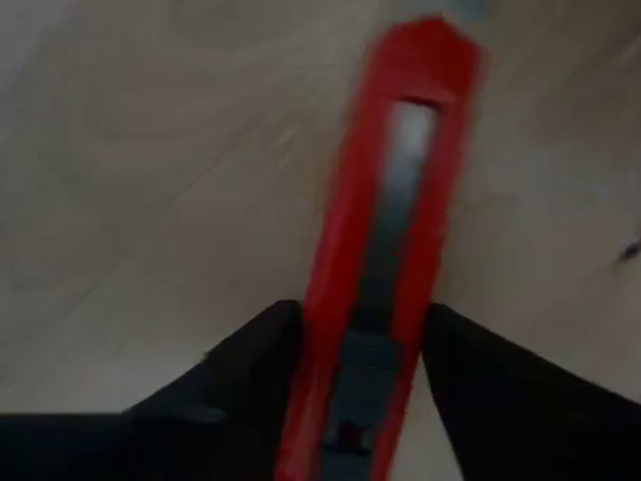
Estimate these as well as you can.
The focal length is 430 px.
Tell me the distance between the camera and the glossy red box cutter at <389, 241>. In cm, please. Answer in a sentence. Its depth is about 9.1 cm.
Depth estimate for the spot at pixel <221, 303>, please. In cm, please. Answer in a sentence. Its depth is about 10.4 cm.
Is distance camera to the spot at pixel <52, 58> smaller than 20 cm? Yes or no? yes
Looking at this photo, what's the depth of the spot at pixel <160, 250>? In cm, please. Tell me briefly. Somewhere near 10.0 cm.
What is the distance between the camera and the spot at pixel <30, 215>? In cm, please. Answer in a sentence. It's about 9.5 cm away.
